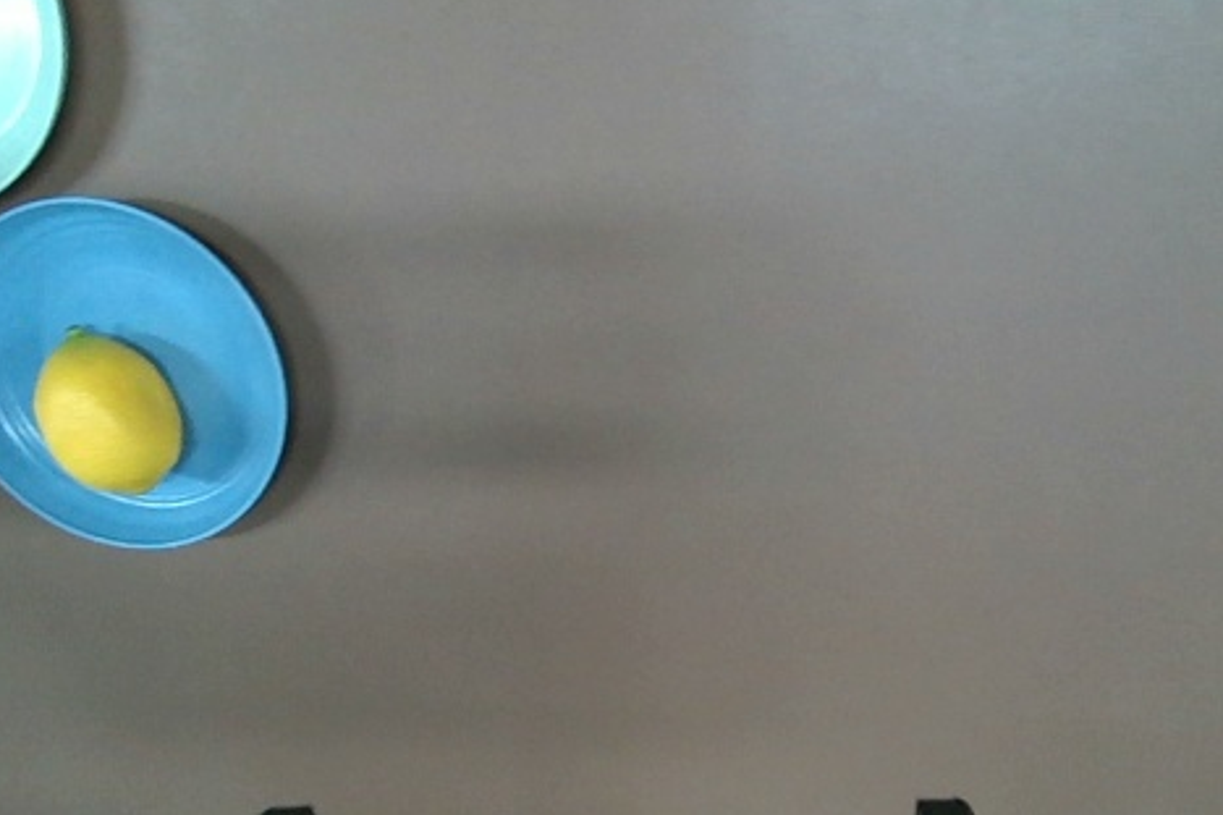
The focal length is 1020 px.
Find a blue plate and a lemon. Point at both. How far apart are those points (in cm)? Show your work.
Blue plate: at (223, 326), depth ~ 54.3 cm
Lemon: at (108, 415), depth ~ 51.7 cm
Difference across the image ~ 6.8 cm
Depth difference = 54.3 - 51.7 = 2.6 cm
Distance = sqrt(difference across the image**2 + depth difference**2) = sqrt(6.8**2 + 2.6**2) = 7.3 cm
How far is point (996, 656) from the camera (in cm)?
57.6
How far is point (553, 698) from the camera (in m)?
0.614
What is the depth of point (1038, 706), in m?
0.584
